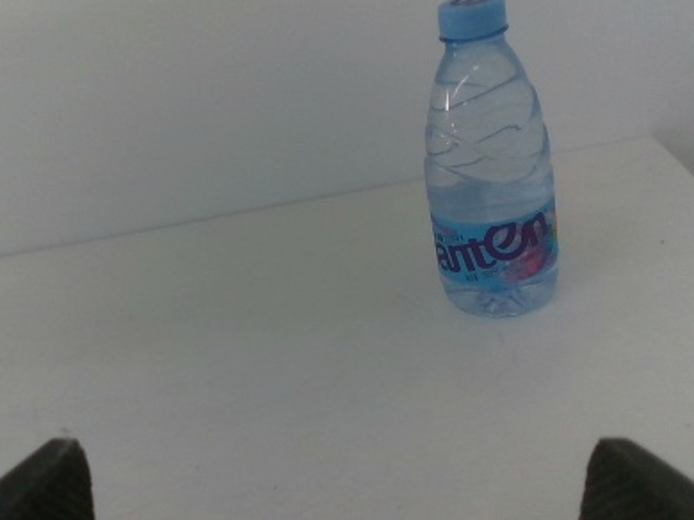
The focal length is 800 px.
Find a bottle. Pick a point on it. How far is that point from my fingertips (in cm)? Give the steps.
Where the fingertips would meet: pixel (338, 497), depth ≈ 11.9 cm
Bottle: pixel (490, 175), depth ≈ 39.6 cm
Forward = object depth − fingertip depth = 39.6 − 11.9 = 27.7 cm
Right of the fingertips ≈ 9.0 cm
Down from the fingertips ≈ -8.4 cm
Total distance = √(forward² + right² + down²) = √(27.7² + 9.0² + (-8.4)²) = 30.3 cm
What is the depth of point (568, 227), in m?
0.511
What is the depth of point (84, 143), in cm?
62.9
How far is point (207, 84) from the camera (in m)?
0.600
